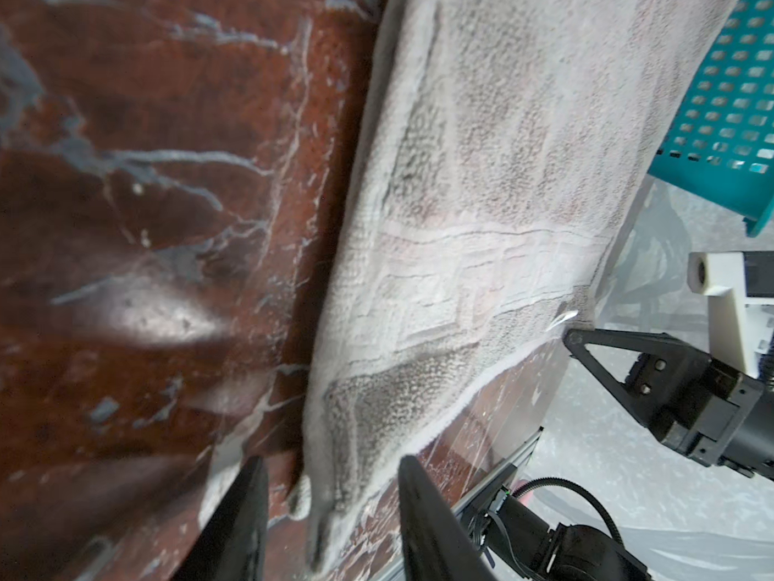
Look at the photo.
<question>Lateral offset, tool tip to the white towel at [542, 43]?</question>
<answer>6.4 centimetres to the right</answer>
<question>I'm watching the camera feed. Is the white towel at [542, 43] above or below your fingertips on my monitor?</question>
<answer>above</answer>
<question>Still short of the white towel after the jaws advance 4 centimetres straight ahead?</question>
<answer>yep</answer>
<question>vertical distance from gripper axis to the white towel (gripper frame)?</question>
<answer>9.4 centimetres up</answer>
